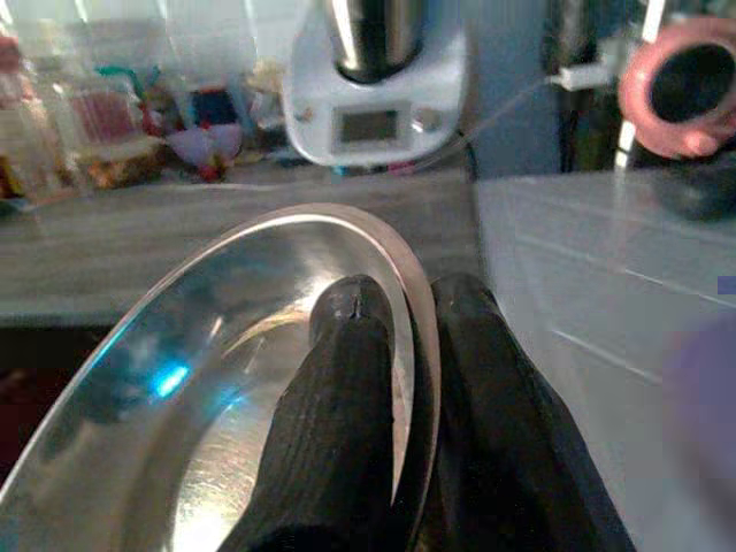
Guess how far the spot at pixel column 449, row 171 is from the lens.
0.641 m
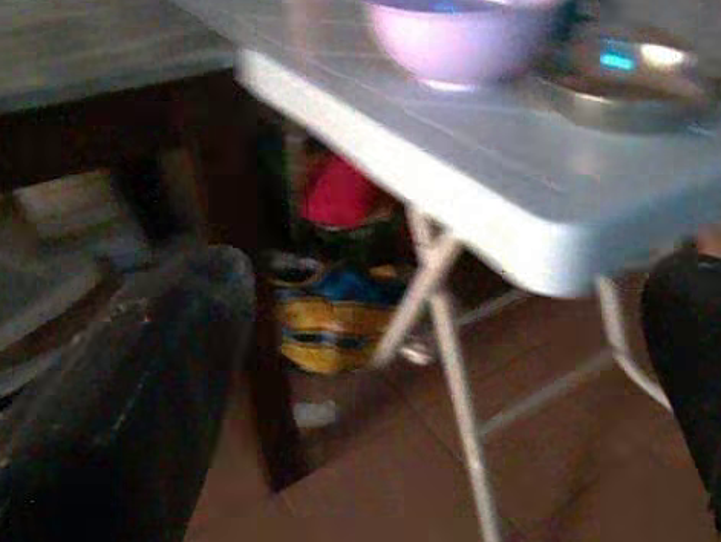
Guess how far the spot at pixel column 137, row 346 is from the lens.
0.069 m
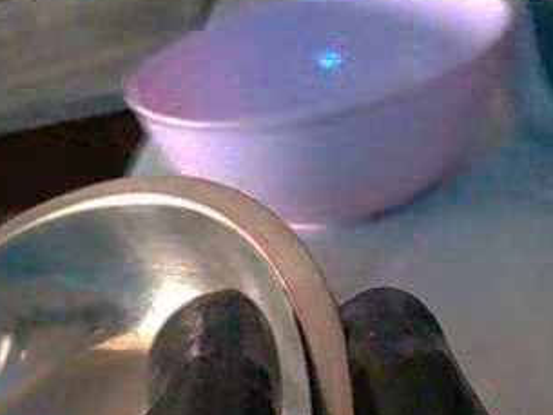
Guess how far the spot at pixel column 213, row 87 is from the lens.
0.318 m
